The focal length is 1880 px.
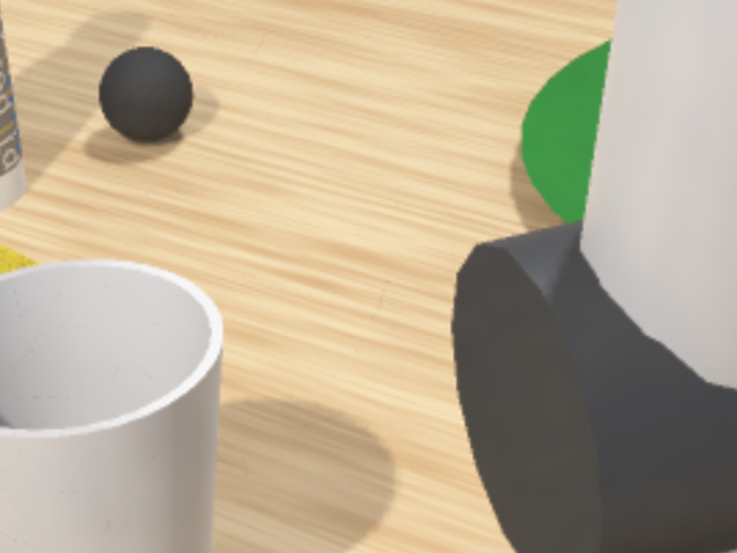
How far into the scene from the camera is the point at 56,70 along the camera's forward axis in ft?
2.83

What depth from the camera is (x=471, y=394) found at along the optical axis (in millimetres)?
439

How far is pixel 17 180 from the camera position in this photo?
2.480ft

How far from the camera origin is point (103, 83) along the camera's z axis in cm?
78.2

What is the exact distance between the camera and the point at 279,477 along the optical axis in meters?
0.60

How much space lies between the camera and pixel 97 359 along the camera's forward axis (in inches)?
20.70

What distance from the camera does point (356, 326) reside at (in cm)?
67.1
